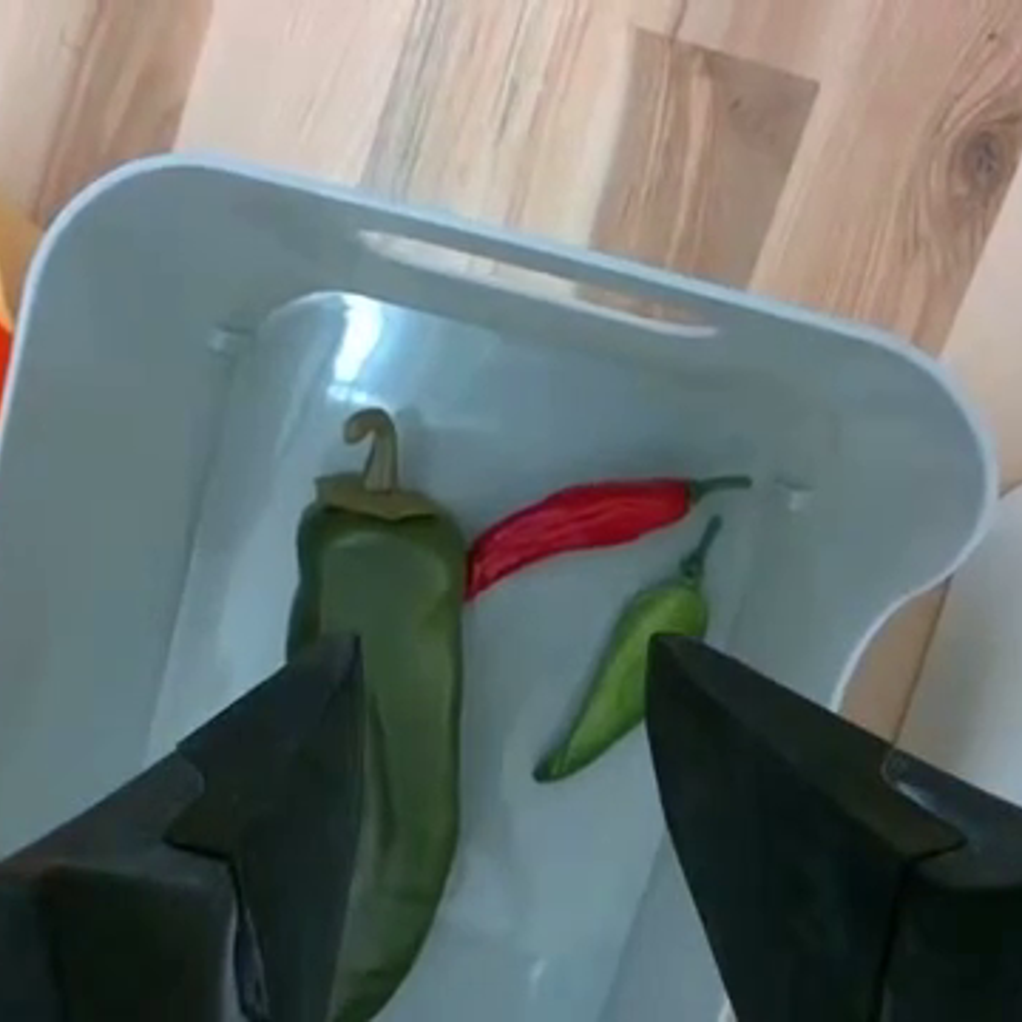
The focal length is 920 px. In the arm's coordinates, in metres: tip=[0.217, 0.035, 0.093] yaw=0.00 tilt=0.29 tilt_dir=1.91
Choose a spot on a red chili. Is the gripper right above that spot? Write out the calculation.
Red chili: at (583, 523)
Going straight down, the gripper lands at: (512, 576)
Error right in the picture ~ 0.015 m
Error up in the picture ~ 0.012 m
Picture right, in the arm's axes = (cos(yaw), sin(yaw)) = (cos(0.00), sin(0.00)) = (1.000, 0.000)
Picture up, in the arm's axes = (-sin(yaw), cos(yaw)) = (0.000, 1.000)
Move = error right * picture right + error up * picture up = 0.015 * (1.000, 0.000) + 0.012 * (0.000, 1.000) = (0.015, 0.012) m
New position = tip + move = (0.217, 0.035) + (0.015, 0.012) = (0.232, 0.047) m
Length of the move = sqrt(0.015**2 + 0.012**2) = 0.019 m
Lined up (within 0.02 m)? 0.019 < 0.02, so yes
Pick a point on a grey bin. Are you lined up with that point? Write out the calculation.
Grey bin: at (214, 313)
Going straight down, the gripper lands at: (512, 576)
Error right in the picture ~ -0.062 m
Error up in the picture ~ 0.056 m
Picture right, in the arm's axes = (cos(yaw), sin(yaw)) = (cos(0.00), sin(0.00)) = (1.000, 0.000)
Picture up, in the arm's axes = (-sin(yaw), cos(yaw)) = (0.000, 1.000)
Move = error right * picture right + error up * picture up = -0.062 * (1.000, 0.000) + 0.056 * (0.000, 1.000) = (-0.062, 0.056) m
New position = tip + move = (0.217, 0.035) + (-0.062, 0.056) = (0.155, 0.091) m
Length of the move = sqrt((-0.062)**2 + 0.056**2) = 0.084 m
Lined up (within 0.02 m)? 0.084 >= 0.02, so no
